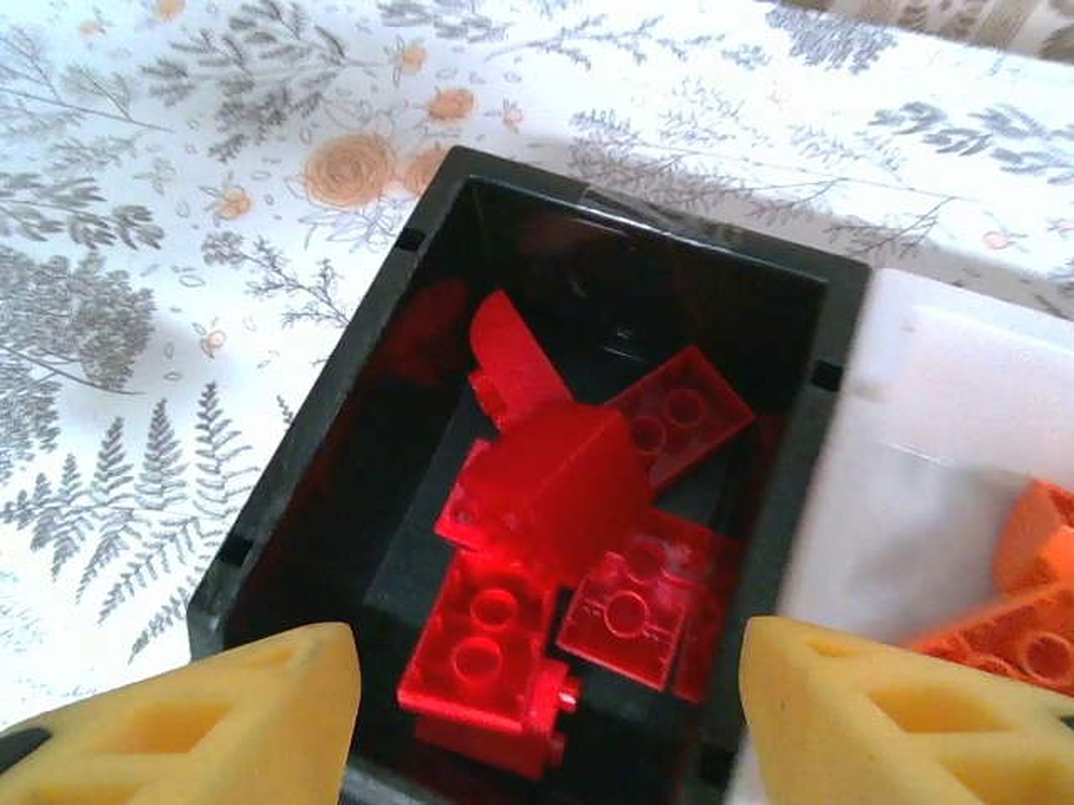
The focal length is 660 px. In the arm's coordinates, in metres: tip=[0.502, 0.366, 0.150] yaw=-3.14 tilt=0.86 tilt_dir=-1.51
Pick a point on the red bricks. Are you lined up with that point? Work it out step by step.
Red bricks: at (504, 654)
Going straight down, the gripper lands at: (573, 674)
Gap right in the picture ≈ -0.018 m
Gap up in the picture ≈ 0.005 m
Picture right, in the arm's axes = (cos(yaw), sin(yaw)) = (cos(-3.14), sin(-3.14)) = (-1.000, -0.002)
Picture up, in the arm's axes = (-sin(yaw), cos(yaw)) = (0.002, -1.000)
Move = gap right · picture right + gap up · picture up = -0.018 · (-1.000, -0.002) + 0.005 · (0.002, -1.000) = (0.018, -0.005) m
Goal = tip + move = (0.502, 0.366) + (0.018, -0.005) = (0.520, 0.361) m
Length of the move = √(0.018² + (-0.005)²) = 0.019 m
Lined up (within 0.02 m)? 0.019 < 0.02, so yes
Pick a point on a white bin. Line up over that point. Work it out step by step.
White bin: at (940, 436)
Going straight down, the gripper lands at: (573, 674)
Gap right in the picture ≈ 0.118 m
Gap up in the picture ≈ 0.068 m
Picture right, in the arm's axes = (cos(yaw), sin(yaw)) = (cos(-3.14), sin(-3.14)) = (-1.000, -0.002)
Picture up, in the arm's axes = (-sin(yaw), cos(yaw)) = (0.002, -1.000)
Move = gap right · picture right + gap up · picture up = 0.118 · (-1.000, -0.002) + 0.068 · (0.002, -1.000) = (-0.118, -0.068) m
Goal = tip + move = (0.502, 0.366) + (-0.118, -0.068) = (0.384, 0.298) m
Length of the move = √((-0.118)² + (-0.068)²) = 0.136 m
Lined up already (within 0.02 m)? 0.136 ≥ 0.02, so no
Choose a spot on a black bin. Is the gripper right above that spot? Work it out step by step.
Black bin: at (294, 503)
Going straight down, the gripper lands at: (573, 674)
Gap right in the picture ≈ -0.063 m
Gap up in the picture ≈ 0.037 m
Picture right, in the arm's axes = (cos(yaw), sin(yaw)) = (cos(-3.14), sin(-3.14)) = (-1.000, -0.002)
Picture up, in the arm's axes = (-sin(yaw), cos(yaw)) = (0.002, -1.000)
Move = gap right · picture right + gap up · picture up = -0.063 · (-1.000, -0.002) + 0.037 · (0.002, -1.000) = (0.063, -0.037) m
Goal = tip + move = (0.502, 0.366) + (0.063, -0.037) = (0.565, 0.329) m
Length of the move = √(0.063² + (-0.037)²) = 0.073 m
Lined up (within 0.02 m)? 0.073 ≥ 0.02, so no
